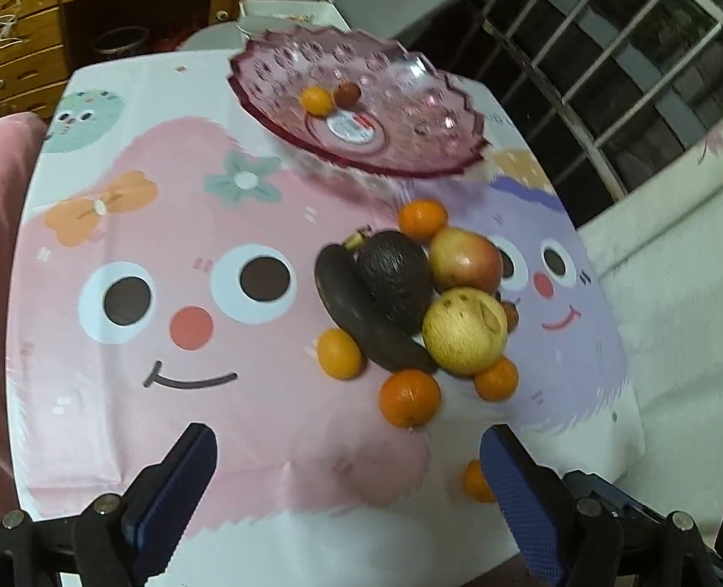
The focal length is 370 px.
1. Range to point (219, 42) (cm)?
73.2 cm
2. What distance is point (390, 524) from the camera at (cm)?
24.0 cm
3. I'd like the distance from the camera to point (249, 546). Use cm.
20.2 cm
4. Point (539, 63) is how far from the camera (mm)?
598 mm
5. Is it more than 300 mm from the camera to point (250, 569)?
no
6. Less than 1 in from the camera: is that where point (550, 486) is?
no
